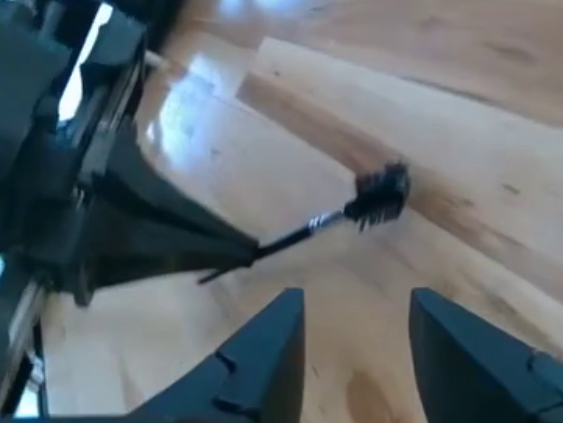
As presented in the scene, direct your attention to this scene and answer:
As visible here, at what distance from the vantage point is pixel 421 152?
187 millimetres

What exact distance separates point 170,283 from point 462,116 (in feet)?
0.71

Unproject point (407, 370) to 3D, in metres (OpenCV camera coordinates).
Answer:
(0.041, 0.052, 0.161)

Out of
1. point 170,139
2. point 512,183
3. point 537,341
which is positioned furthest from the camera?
point 170,139

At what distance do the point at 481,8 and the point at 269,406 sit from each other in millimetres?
175

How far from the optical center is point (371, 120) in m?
0.22

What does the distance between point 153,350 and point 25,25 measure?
20.7 centimetres

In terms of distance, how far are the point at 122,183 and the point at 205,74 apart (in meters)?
0.21

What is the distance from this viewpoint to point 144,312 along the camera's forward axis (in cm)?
34.7

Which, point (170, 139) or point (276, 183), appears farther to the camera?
point (170, 139)

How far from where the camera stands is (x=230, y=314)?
0.853 ft

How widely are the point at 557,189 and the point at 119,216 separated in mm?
164

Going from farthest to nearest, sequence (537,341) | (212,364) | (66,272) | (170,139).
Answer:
(170,139) > (66,272) > (537,341) > (212,364)

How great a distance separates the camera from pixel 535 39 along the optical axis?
16.1cm

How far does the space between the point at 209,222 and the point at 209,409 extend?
17.3 cm

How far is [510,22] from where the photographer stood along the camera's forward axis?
171 millimetres

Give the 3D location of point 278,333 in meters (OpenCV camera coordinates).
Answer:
(0.000, 0.019, 0.080)

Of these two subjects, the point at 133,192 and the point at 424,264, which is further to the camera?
the point at 133,192

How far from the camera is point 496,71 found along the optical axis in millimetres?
170

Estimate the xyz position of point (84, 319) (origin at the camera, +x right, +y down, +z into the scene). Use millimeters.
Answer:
(-170, 94, 449)

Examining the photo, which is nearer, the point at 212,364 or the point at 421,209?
the point at 212,364

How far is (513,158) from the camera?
0.15 meters

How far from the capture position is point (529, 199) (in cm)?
14.5
